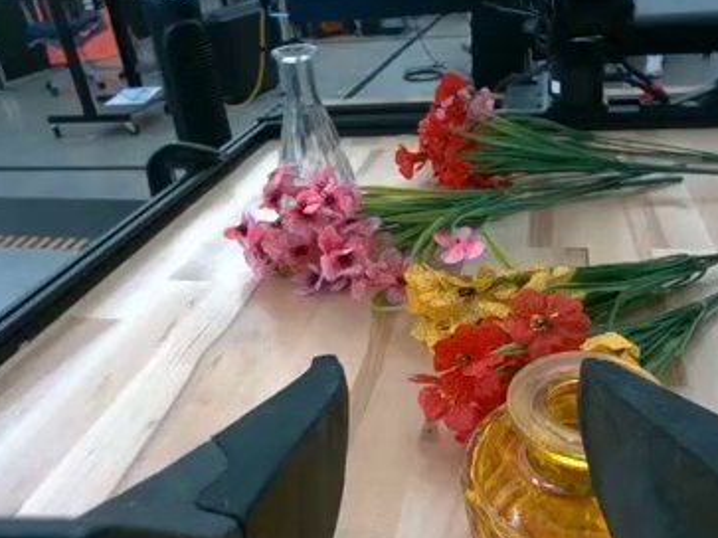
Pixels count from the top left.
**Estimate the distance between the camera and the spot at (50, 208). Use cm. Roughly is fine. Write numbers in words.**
three hundred twenty-three centimetres

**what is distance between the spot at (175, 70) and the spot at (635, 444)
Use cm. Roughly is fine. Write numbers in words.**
one hundred sixty-three centimetres

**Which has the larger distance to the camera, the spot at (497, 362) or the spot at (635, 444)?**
the spot at (497, 362)

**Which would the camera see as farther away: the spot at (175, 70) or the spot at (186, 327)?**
the spot at (175, 70)

